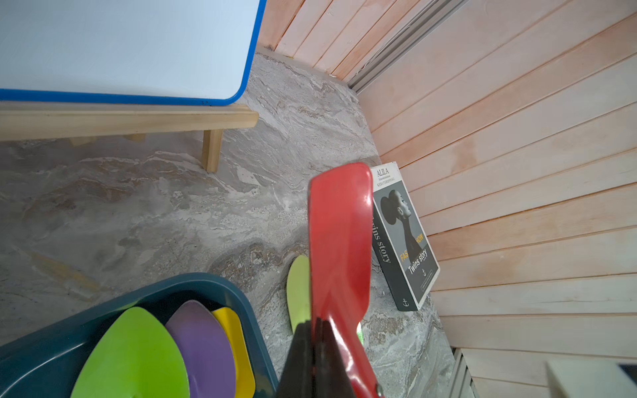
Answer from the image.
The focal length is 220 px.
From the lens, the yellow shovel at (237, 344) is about 19.4 centimeters away.
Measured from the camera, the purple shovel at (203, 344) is 18.7 centimeters away.
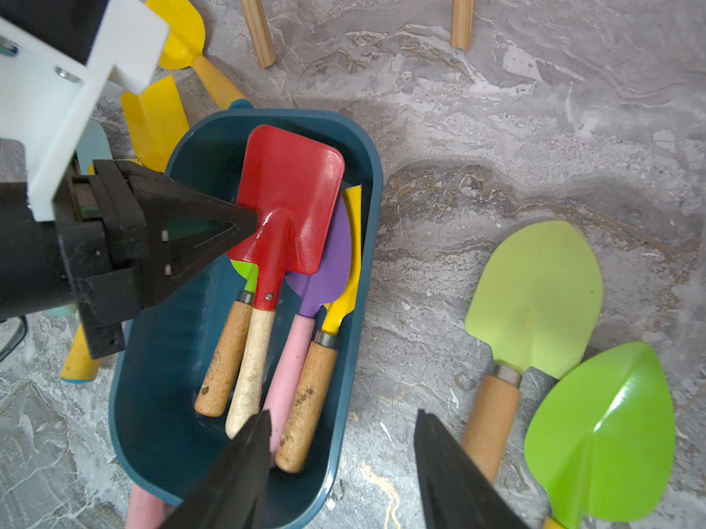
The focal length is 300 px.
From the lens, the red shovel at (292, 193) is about 21.0 centimeters away.
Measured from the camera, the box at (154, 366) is 22.3 centimeters away.
